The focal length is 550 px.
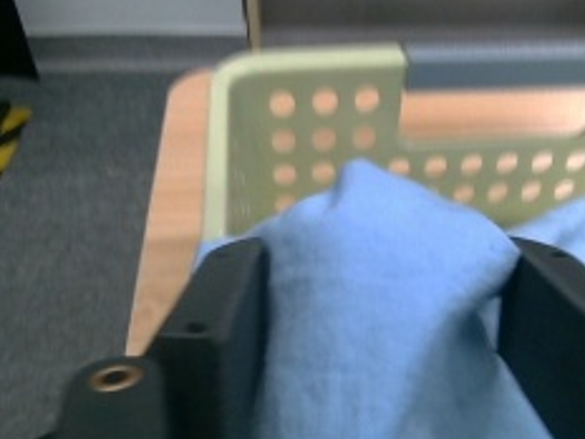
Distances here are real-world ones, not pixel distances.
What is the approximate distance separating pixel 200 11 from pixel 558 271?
1.442m

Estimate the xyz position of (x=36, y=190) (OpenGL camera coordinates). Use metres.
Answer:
(-0.529, 0.058, -1.174)

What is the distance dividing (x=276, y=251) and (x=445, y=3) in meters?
1.781

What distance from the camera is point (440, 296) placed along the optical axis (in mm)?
88

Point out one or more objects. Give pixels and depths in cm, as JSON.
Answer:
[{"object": "grey handle", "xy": [510, 64], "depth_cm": 19.2}]

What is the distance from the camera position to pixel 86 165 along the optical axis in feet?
4.011

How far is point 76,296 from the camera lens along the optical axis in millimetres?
986

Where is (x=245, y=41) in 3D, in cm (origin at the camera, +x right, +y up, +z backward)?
(-11.8, 45.9, -145.6)

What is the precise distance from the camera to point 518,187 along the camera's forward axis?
0.228 m

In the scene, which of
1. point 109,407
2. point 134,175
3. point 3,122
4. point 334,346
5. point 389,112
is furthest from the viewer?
point 3,122

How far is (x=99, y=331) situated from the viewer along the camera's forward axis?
93.6 cm

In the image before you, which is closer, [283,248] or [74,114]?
[283,248]

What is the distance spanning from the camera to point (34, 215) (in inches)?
44.17

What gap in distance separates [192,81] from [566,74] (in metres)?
0.208

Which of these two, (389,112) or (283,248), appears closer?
(283,248)

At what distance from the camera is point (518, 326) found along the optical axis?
91 millimetres

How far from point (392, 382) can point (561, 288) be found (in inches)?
1.15

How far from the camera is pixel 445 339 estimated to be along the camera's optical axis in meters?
0.087
